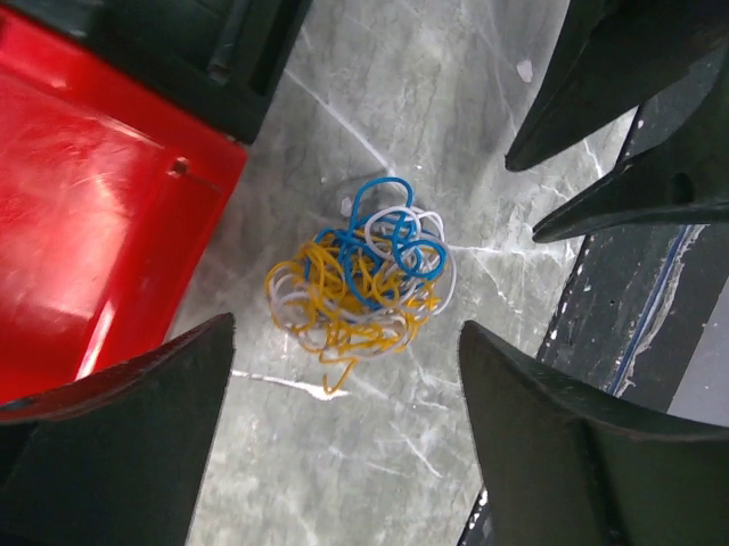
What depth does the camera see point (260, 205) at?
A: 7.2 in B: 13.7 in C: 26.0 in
A

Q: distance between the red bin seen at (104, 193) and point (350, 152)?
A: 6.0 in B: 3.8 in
B

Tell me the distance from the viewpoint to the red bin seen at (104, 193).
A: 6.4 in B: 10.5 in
A

